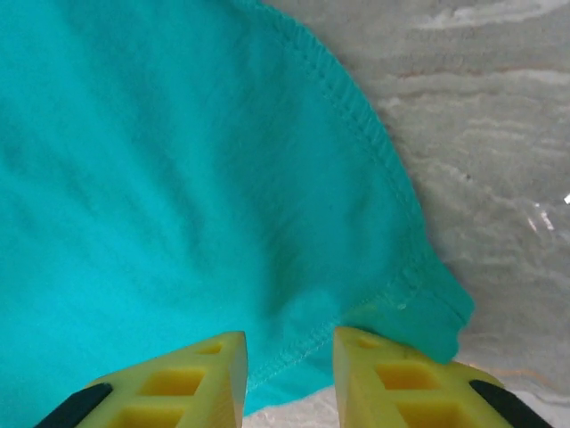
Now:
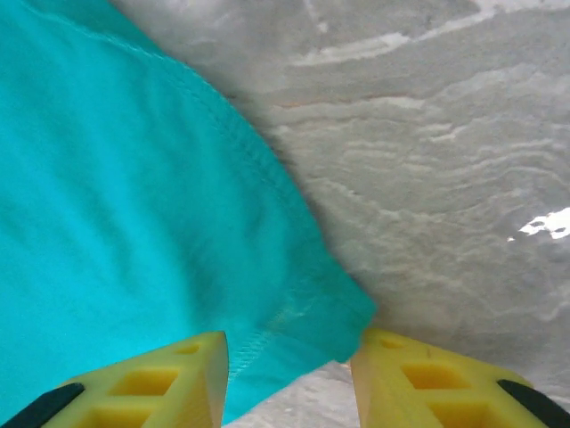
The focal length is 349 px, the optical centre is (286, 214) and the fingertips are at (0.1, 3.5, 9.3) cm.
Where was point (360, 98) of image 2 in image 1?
[493, 70]
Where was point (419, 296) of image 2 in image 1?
[524, 292]
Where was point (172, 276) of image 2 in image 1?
[247, 255]
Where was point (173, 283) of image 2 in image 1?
[247, 262]
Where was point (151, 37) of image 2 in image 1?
out of view
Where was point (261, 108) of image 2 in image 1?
[371, 76]
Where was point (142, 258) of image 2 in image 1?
[213, 231]
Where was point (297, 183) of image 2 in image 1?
[404, 162]
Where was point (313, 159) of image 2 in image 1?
[425, 136]
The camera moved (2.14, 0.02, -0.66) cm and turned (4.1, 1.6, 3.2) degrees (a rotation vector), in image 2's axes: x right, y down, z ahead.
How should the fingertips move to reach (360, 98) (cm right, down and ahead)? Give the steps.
Match in image 1: (493, 70)
Lens distortion: small
Without the rotation = (493, 70) rotated by (-4.1, -1.6, -3.2) degrees = (467, 90)
Disparity in x = 467 - 360 = 107 px
Pixels from centre = 467 - 286 = 181 px
Depth = (focal length × move right - pixels from centre × move ahead) / disparity = (349 × 2.14 - 181 × (-0.66)) / 107 = (746.86 - (-119.46)) / 107 = 866.32 / 107 = 8.1 cm
Right of the camera = (x - centre x) × depth / focal length = (360 - 286) × 8.1 / 349 = 1.7 cm
Down from the camera = (y - centre y) × depth / focal length = (98 - 214) × 8.1 / 349 = -2.7 cm
From the fingertips = (right, down, depth) - fingertips = (1.7, -2.7, 8.1) - (0.1, 3.5, 9.3) = (1.6, -6.2, -1.2) cm
Between the fingers? no
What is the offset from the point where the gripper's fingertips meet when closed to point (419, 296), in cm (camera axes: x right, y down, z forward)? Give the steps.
Match in image 1: (524, 292)
Lens distortion: small
Without the rotation = (524, 292) rotated by (-4.1, -1.6, -3.2) degrees = (519, 304)
Disparity in x = 519 - 419 = 100 px
Pixels from centre = 519 - 286 = 233 px
Depth = (focal length × move right - pixels from centre × move ahead) / disparity = (349 × 2.14 - 233 × (-0.66)) / 100 = (746.86 - (-153.78)) / 100 = 900.64 / 100 = 9.0 cm
Right of the camera = (x - centre x) × depth / focal length = (419 - 286) × 9.0 / 349 = 3.4 cm
Down from the camera = (y - centre y) × depth / focal length = (296 - 214) × 9.0 / 349 = 2.1 cm
From the fingertips = (right, down, depth) - fingertips = (3.4, 2.1, 9.0) - (0.1, 3.5, 9.3) = (3.3, -1.4, -0.3) cm
Between the fingers? maybe
